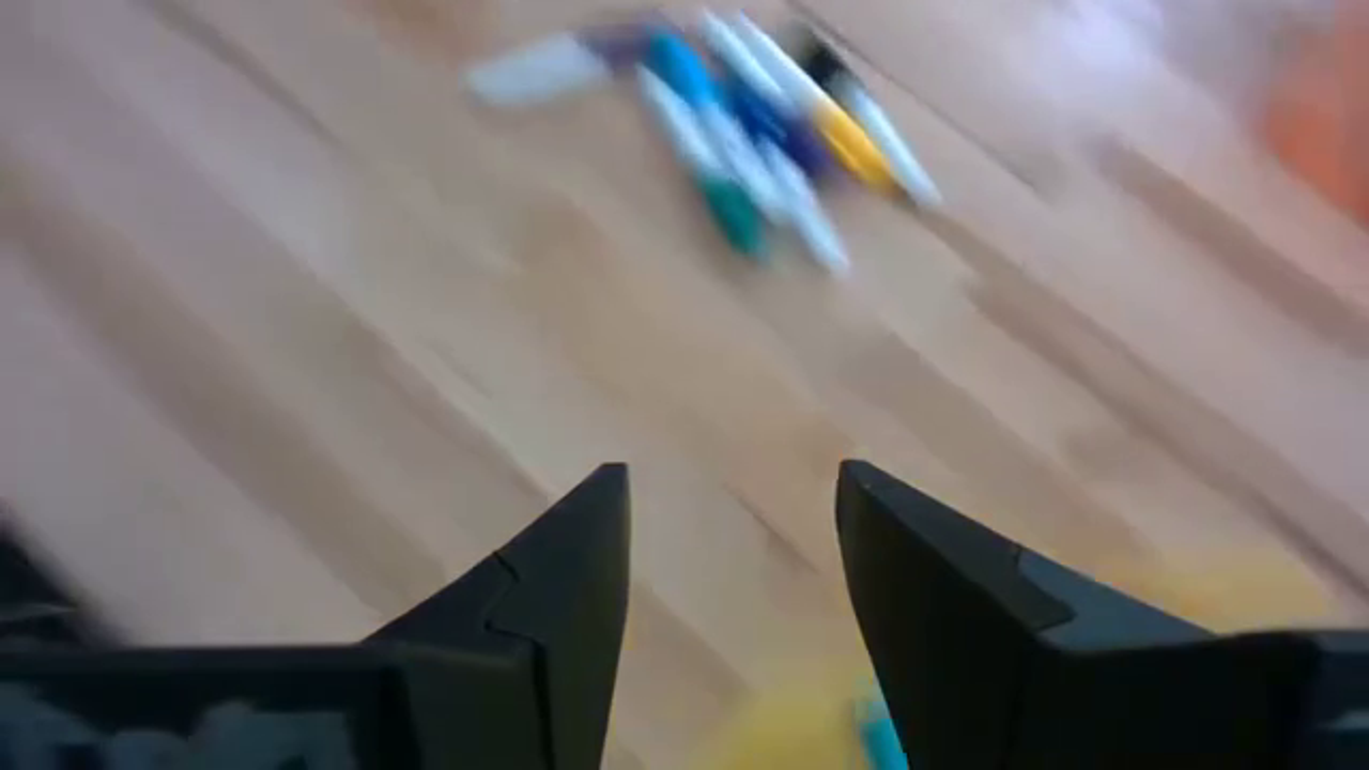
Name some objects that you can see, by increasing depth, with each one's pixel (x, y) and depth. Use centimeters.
1. teal plastic object: [739, 221], 27.2 cm
2. marker pen: [730, 206], 27.3 cm
3. marker pen: [848, 140], 27.7 cm
4. yellow object: [850, 144], 27.8 cm
5. marker pen: [760, 105], 27.9 cm
6. marker pen: [672, 58], 28.5 cm
7. marker pen: [824, 65], 28.5 cm
8. marker pen: [552, 67], 29.2 cm

